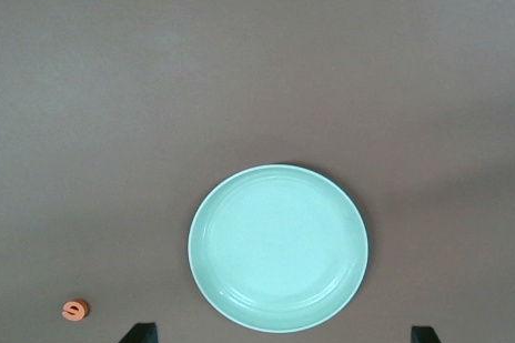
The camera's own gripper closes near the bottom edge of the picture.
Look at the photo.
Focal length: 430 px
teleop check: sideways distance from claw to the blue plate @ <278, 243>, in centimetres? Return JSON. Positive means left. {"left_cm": 3.1}
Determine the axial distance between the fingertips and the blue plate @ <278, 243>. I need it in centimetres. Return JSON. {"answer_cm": 32.6}
